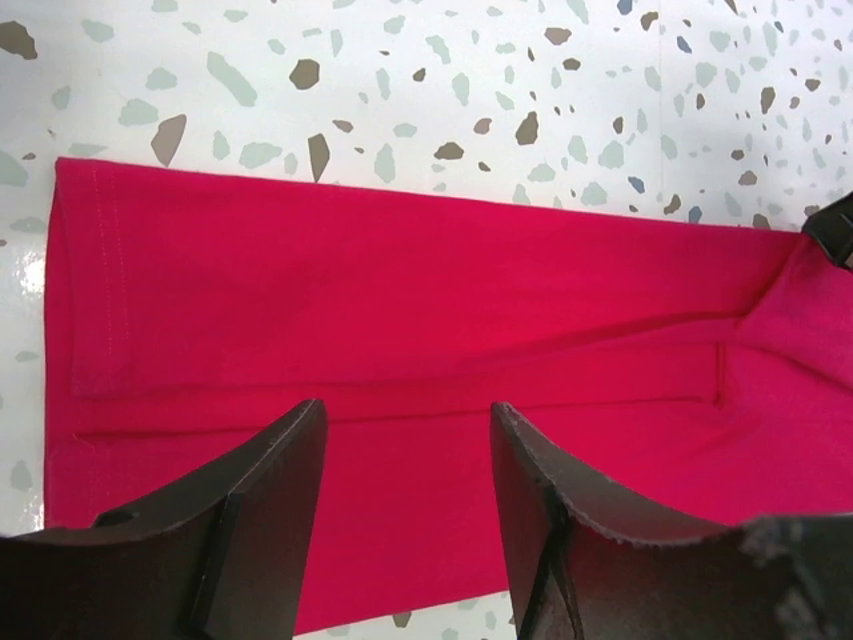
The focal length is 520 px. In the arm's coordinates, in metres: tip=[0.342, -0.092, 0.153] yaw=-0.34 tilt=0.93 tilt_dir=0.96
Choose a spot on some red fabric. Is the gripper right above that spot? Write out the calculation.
Red fabric: pixel (680, 354)
Spot straight below the gripper: (328, 378)
Gap right in the image: about 0.249 m
Gap up in the image: about 0.012 m
Image right, in the arm's axes = (cos(yaw), sin(yaw)) = (cos(-0.34), sin(-0.34)) = (0.943, -0.333)
Image up, in the arm's axes = (-sin(yaw), cos(yaw)) = (0.333, 0.943)
Move = gap right * image right + gap up * image up = 0.249 * (0.943, -0.333) + 0.012 * (0.333, 0.943) = (0.239, -0.072) m
New position = tip + move = (0.342, -0.092) + (0.239, -0.072) = (0.581, -0.164) m
Distance to move = sqrt(0.239^2 + (-0.072)^2) = 0.250 m
Lined up (within 0.02 m)? 0.250 >= 0.02, so no
